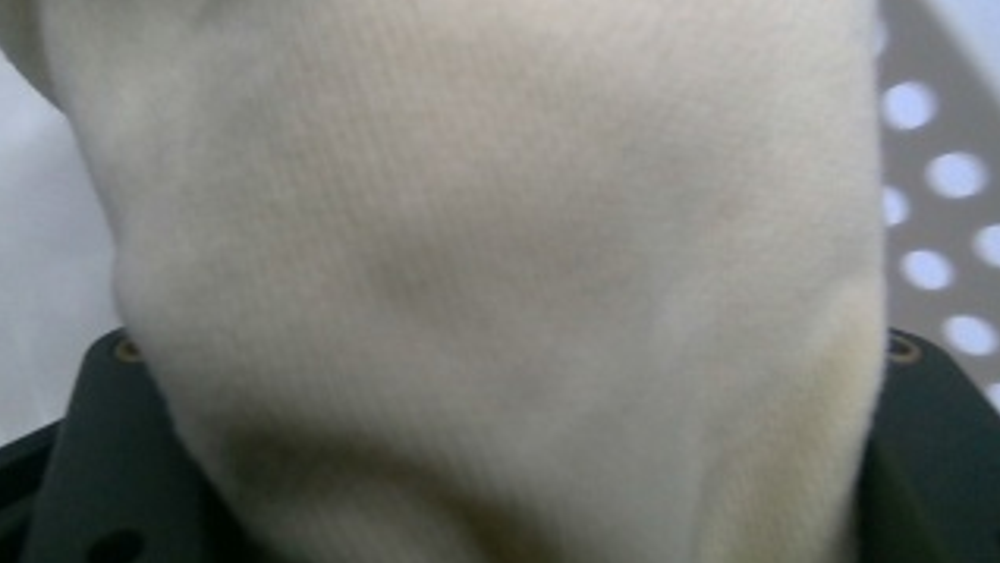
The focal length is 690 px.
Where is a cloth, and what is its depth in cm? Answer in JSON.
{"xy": [476, 237], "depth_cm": 5.3}
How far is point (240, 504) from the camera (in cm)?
6.1
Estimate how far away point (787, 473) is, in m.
0.065
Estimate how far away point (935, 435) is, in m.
0.068
